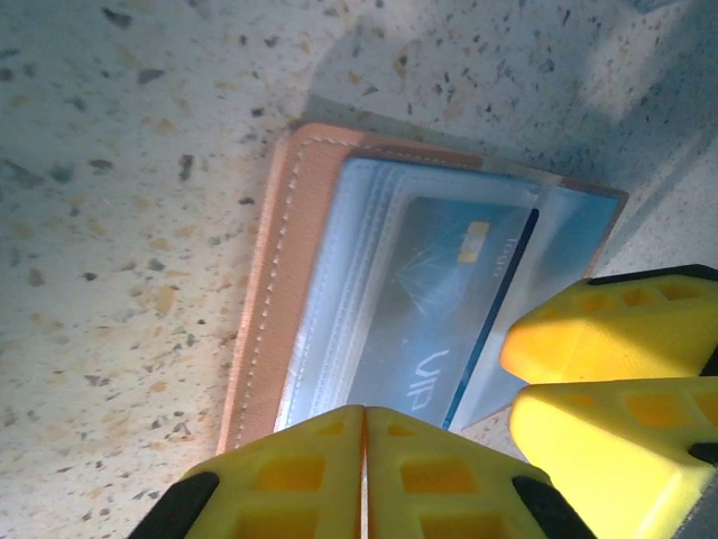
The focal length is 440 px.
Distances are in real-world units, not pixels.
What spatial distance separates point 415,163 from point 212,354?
0.193ft

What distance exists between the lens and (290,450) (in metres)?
0.070

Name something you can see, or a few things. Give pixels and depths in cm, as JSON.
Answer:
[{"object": "blue card", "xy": [449, 303], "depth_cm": 11.7}]

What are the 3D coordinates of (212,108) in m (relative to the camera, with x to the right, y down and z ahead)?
(-0.023, -0.026, 0.069)

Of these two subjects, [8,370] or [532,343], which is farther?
[532,343]

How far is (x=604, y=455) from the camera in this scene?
0.298ft

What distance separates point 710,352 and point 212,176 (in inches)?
5.45

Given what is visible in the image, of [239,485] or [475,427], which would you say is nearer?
[239,485]

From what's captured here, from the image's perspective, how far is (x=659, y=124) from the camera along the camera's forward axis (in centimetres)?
18.0

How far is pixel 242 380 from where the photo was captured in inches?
3.81

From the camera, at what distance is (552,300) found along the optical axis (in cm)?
13.8

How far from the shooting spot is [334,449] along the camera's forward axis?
7.0 centimetres

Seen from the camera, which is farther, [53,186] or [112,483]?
[112,483]

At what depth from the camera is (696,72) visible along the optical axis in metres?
0.178

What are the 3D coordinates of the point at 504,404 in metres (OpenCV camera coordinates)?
(0.065, 0.061, 0.194)

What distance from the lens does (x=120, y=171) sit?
65mm

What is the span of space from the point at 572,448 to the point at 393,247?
0.061 metres

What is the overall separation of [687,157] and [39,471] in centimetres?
28.2
